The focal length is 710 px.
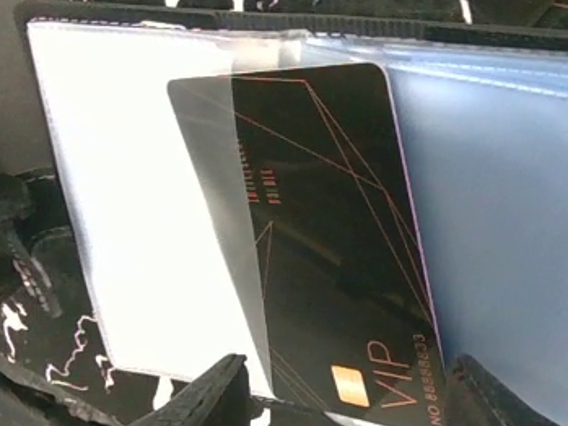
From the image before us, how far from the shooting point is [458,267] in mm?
132

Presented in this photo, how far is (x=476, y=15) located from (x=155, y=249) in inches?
3.57

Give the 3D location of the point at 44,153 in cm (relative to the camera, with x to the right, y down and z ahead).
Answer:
(-6.4, -1.5, 19.8)

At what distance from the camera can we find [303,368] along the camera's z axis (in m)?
0.165

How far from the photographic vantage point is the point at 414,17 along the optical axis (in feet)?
0.422

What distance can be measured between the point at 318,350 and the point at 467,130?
6.5 cm

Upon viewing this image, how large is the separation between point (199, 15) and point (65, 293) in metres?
0.110

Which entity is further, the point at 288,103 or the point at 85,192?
the point at 85,192

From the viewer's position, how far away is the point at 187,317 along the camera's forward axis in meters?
0.177

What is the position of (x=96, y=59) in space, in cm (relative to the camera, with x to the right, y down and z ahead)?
(-3.9, -3.2, 15.5)

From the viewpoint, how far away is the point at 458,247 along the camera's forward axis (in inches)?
5.13

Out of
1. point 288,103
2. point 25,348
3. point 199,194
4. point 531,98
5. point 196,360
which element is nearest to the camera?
point 531,98

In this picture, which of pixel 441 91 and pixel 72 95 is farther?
pixel 72 95

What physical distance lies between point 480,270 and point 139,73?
80mm

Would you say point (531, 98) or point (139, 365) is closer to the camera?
point (531, 98)

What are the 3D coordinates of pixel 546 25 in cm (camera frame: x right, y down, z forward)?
(4.4, -3.1, 11.7)

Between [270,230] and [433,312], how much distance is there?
3.8cm

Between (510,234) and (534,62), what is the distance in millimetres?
31

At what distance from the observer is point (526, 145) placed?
11.6 cm

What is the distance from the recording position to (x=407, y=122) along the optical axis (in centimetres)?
12.5

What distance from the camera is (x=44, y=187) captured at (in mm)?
194

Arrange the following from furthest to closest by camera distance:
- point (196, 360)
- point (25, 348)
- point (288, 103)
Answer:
1. point (25, 348)
2. point (196, 360)
3. point (288, 103)

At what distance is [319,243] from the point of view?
0.145 metres
